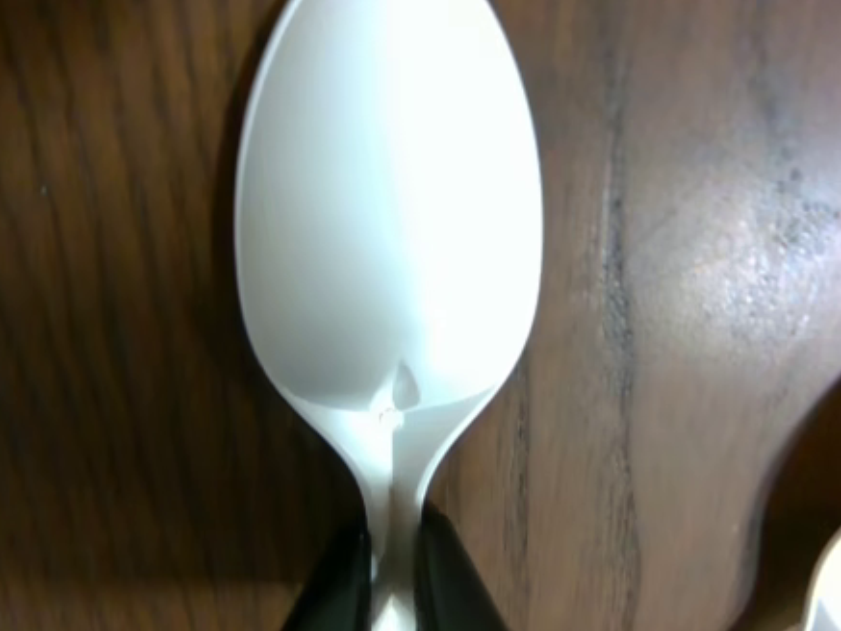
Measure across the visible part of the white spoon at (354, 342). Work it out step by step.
Actual size ≈ 3.5 cm
Edge pixels: (253, 342), (524, 342)
Apparent size = 524 - 253 = 271 px
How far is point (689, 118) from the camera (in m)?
0.07
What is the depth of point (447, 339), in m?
0.08
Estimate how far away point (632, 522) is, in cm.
9.3
